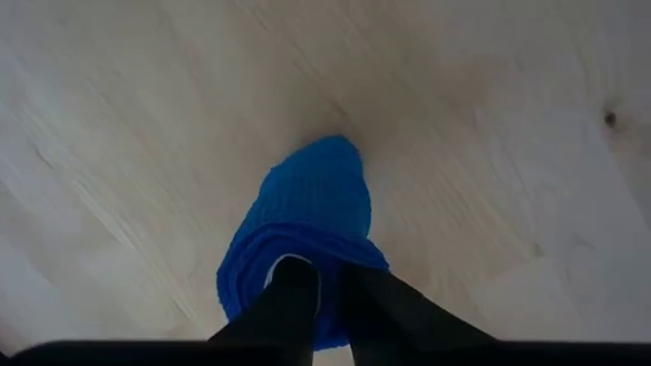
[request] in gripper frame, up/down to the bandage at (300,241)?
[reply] up 1.5cm
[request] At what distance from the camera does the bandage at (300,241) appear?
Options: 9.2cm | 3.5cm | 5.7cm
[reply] 9.2cm
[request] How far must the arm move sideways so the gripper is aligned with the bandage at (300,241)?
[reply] left 0.9cm
